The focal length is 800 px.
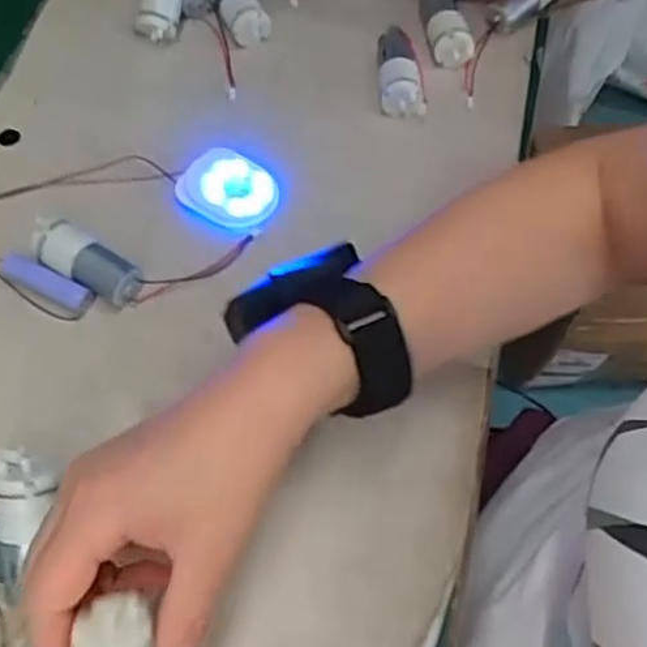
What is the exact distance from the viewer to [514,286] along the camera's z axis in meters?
0.372

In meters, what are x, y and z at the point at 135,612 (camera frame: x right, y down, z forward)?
(-0.066, 0.102, 0.287)

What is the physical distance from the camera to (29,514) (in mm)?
343

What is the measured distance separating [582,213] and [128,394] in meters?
0.242

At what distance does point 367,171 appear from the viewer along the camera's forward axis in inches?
21.13

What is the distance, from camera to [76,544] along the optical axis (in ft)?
0.915

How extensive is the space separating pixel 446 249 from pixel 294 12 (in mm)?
268

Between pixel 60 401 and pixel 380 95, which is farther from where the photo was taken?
pixel 380 95

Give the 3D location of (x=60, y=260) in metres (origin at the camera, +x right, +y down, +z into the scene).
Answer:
(-0.143, -0.035, 0.438)

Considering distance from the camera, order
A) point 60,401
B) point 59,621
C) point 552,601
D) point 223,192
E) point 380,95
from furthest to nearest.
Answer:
point 380,95 > point 223,192 > point 60,401 > point 552,601 > point 59,621

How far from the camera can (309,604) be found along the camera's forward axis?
0.358 m

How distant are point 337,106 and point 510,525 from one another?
28.0 cm

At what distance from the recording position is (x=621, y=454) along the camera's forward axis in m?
0.262

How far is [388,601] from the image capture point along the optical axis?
36.2cm

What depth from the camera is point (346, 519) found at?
37.8 centimetres

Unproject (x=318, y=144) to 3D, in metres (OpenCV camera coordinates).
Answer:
(-0.003, -0.118, 0.523)

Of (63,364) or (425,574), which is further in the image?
(63,364)

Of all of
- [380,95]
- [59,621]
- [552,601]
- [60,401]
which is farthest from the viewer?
[380,95]

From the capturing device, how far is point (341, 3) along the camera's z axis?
1.852 ft

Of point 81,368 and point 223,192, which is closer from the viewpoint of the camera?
point 81,368

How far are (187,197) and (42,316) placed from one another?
10.6 cm

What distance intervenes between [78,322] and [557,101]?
119.3cm

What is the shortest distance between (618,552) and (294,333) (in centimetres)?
15.0
